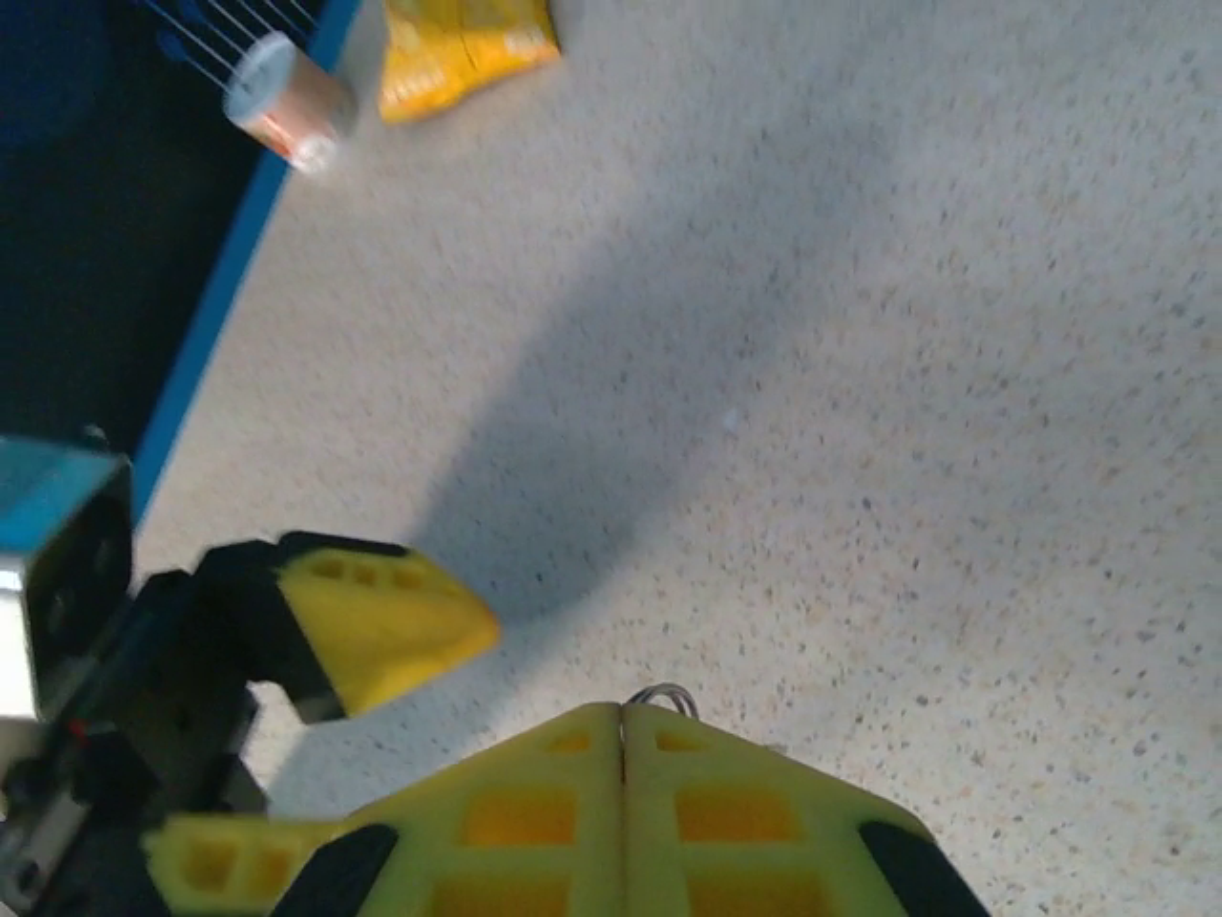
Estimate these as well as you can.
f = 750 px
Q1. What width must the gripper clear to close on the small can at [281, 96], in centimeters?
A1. approximately 7.0 centimeters

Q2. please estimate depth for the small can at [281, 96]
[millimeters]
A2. approximately 538 millimeters

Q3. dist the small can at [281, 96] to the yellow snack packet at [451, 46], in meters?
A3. approximately 0.149 meters

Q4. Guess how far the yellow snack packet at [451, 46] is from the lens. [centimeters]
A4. approximately 48.0 centimeters

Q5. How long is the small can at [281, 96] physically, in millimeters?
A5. approximately 99 millimeters

